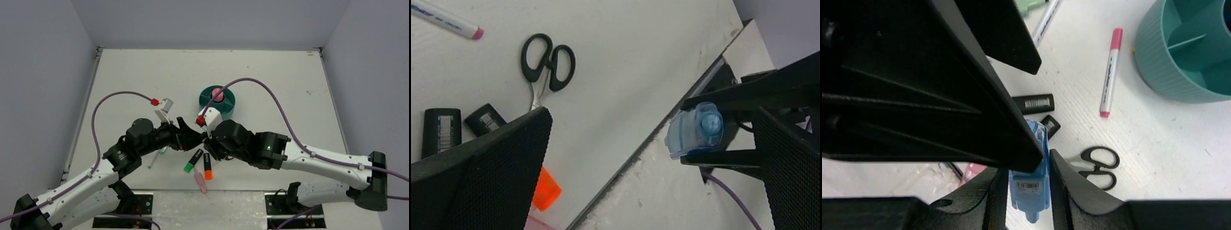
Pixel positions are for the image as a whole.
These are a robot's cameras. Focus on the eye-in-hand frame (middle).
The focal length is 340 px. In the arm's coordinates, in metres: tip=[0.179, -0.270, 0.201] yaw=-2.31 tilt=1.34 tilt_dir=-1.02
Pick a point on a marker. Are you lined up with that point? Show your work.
Marker: pixel (436, 15)
Going straight down, the gripper lands at: (466, 164)
Error right in the image ≈ -0.048 m
Error up in the image ≈ 0.111 m
Image right, in the arm's axes = (cos(yaw), sin(yaw)) = (cos(-2.31), sin(-2.31)) = (-0.674, -0.739)
Image up, in the arm's axes = (-sin(yaw), cos(yaw)) = (0.739, -0.674)
Move = error right × image right + error up × image up = -0.048 × (-0.674, -0.739) + 0.111 × (0.739, -0.674) = (0.114, -0.039) m
New position = tip + move = (0.179, -0.270) + (0.114, -0.039) = (0.293, -0.309) m
Distance to move = √(0.114² + (-0.039)²) = 0.120 m
Lined up (within 0.02 m)? 0.120 ≥ 0.02, so no
